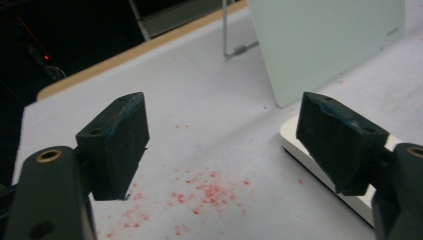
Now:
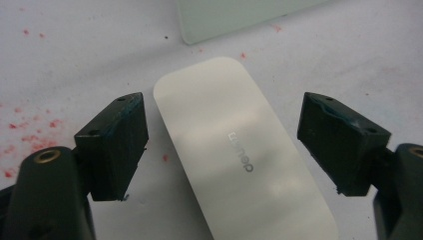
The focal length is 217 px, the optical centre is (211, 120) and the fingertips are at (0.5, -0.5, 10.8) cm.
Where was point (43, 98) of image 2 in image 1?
[200, 161]
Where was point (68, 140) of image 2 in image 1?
[226, 183]
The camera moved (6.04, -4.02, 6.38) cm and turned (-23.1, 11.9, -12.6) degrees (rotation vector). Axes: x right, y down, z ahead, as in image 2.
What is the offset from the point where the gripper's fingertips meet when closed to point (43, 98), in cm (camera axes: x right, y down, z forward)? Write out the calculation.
In image 1: (200, 161)
Lens distortion: small
Without the rotation = (200, 161) rotated by (23.1, -11.9, 12.6) degrees = (154, 64)
Parallax in x = 154 - 43 = 111 px
Pixels from centre = 154 - 211 = -57 px
Depth = (focal length · move right - pixels from centre · move ahead) / parallax = (217 · 6.04 - (-57) · 6.38) / 111 = (1310.68 - (-363.66)) / 111 = 1674.34 / 111 = 15.1 cm
Right of the camera ≈ -11.9 cm
Down from the camera ≈ -1.5 cm
From the fingertips = (right, down, depth) - fingertips = (-11.9, -1.5, 15.1) - (0.5, -0.5, 10.8) = (-12.4, -1.0, 4.3) cm
If I closed now, would that point be between the fingertips? no
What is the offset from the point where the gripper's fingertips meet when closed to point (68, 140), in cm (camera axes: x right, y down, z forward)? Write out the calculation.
In image 1: (226, 183)
Lens distortion: small
Without the rotation = (226, 183) rotated by (23.1, -11.9, 12.6) degrees = (176, 91)
Parallax in x = 176 - 68 = 108 px
Pixels from centre = 176 - 211 = -35 px
Depth = (focal length · move right - pixels from centre · move ahead) / parallax = (217 · 6.04 - (-35) · 6.38) / 108 = (1310.68 - (-223.3)) / 108 = 1533.98 / 108 = 14.2 cm
Right of the camera = (x - centre x) · depth / focal length = (68 - 211) · 14.2 / 217 = -9.4 cm
Down from the camera = (y - centre y) · depth / focal length = (140 - 120) · 14.2 / 217 = 1.3 cm
From the fingertips = (right, down, depth) - fingertips = (-9.4, 1.3, 14.2) - (0.5, -0.5, 10.8) = (-9.9, 1.8, 3.4) cm
If I closed now, would that point be between the fingertips? no
